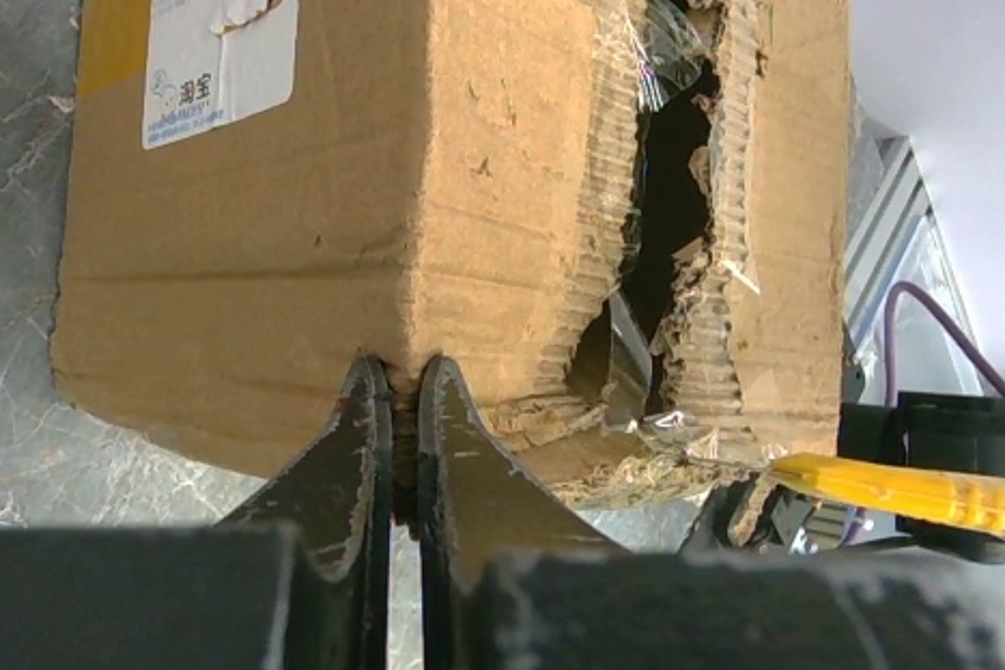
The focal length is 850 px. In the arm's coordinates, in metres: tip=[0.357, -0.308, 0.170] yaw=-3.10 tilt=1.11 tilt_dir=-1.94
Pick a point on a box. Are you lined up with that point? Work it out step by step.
Box: pixel (354, 119)
Going straight down, the gripper lands at: (108, 369)
Gap right in the picture ≈ -0.014 m (measured parallel to the ground, though from here the point appears right of the landing spot)
Gap up in the picture ≈ 0.045 m
Picture right, in the arm's axes = (cos(yaw), sin(yaw)) = (cos(-3.10), sin(-3.10)) = (-0.999, -0.042)
Picture up, in the arm's axes = (-sin(yaw), cos(yaw)) = (0.042, -0.999)
Move = gap right * picture right + gap up * picture up = -0.014 * (-0.999, -0.042) + 0.045 * (0.042, -0.999) = (0.016, -0.044) m
Goal = tip + move = (0.357, -0.308) + (0.016, -0.044) = (0.373, -0.352) m
Length of the move = sqrt(0.016^2 + (-0.044)^2) = 0.047 m
Lined up (within 0.02 m)? 0.047 >= 0.02, so no
